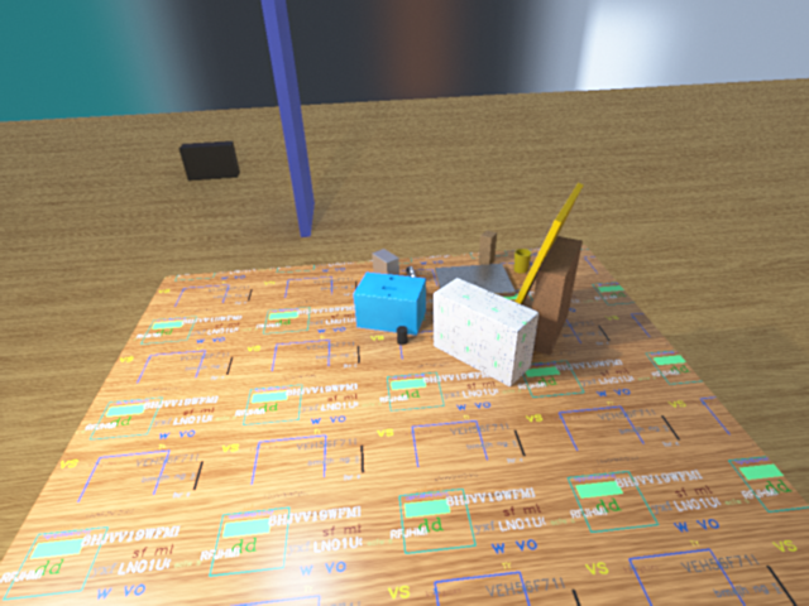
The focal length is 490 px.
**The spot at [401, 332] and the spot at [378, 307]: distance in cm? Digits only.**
6.0

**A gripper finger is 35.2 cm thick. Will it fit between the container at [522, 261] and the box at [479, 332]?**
no

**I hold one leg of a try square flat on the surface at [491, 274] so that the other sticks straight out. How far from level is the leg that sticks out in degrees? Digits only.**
90

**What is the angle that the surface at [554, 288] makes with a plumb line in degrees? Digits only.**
0

